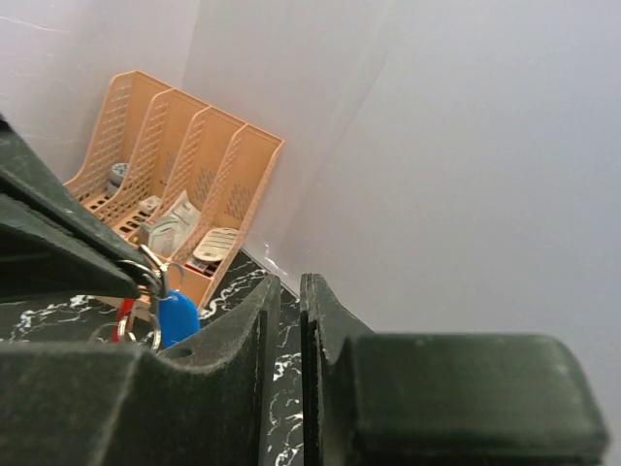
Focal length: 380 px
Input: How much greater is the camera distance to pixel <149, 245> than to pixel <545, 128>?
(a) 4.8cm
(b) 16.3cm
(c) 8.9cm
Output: (c) 8.9cm
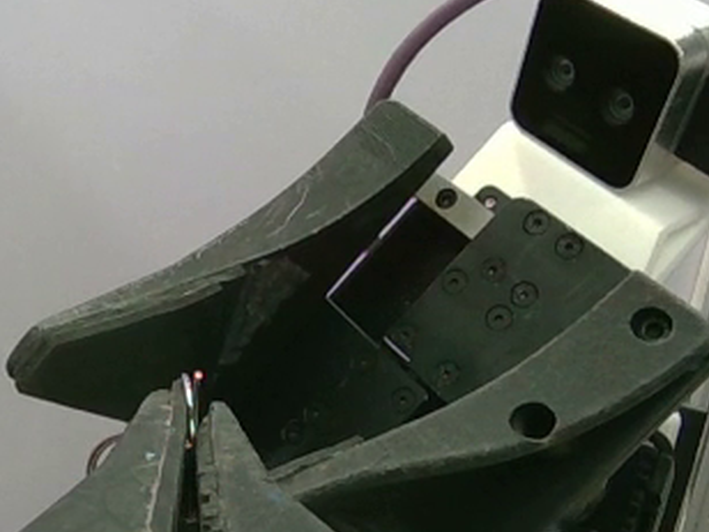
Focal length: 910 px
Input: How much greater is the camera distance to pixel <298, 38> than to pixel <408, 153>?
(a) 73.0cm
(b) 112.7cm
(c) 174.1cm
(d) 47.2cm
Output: (d) 47.2cm
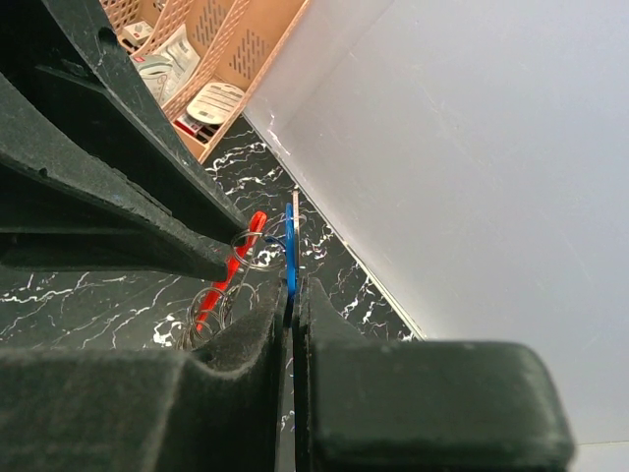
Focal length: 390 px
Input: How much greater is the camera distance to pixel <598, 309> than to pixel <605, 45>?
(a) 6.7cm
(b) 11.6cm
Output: (b) 11.6cm
